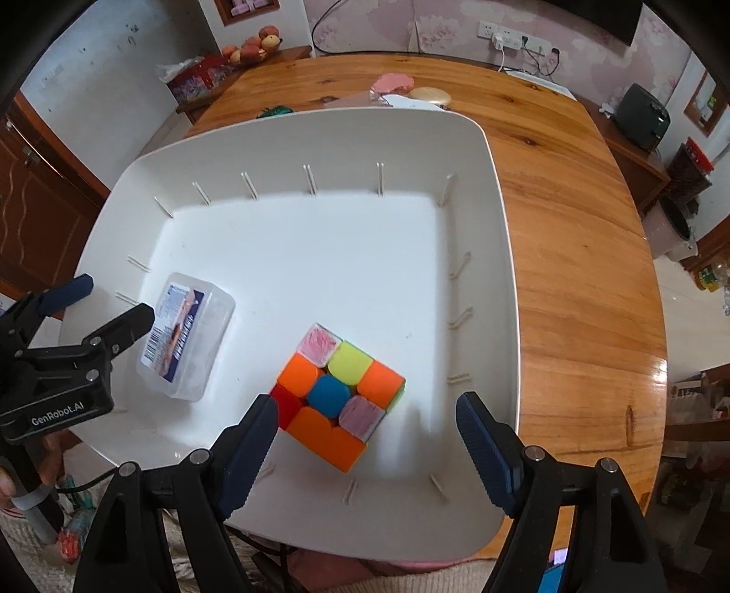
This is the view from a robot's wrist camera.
what is distance of pixel (438, 159) to the camera
(A) 1.24 meters (B) 0.18 meters (C) 0.34 meters (D) 0.65 meters
(B) 0.18 meters
Does the camera see pixel (286, 170) at a greater distance than pixel (244, 202)?
(A) Yes (B) No
(B) No
How far does pixel (385, 132) lie from the point of view of this shot?
(A) 0.33 meters (B) 0.67 meters (C) 0.16 meters
(C) 0.16 meters
